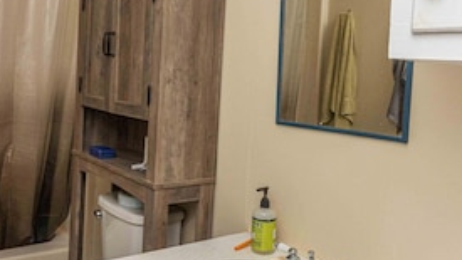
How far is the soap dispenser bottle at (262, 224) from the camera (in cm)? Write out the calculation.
Endpoints: (263, 186), (263, 254)
Actual size: about 18.3 cm
Size in pixels = 254 - 186 = 68 px
Focal length: about 500 px
Distance = focal length * actual size / size in pixels = 500 * 18.3 / 68 = 134.6 cm
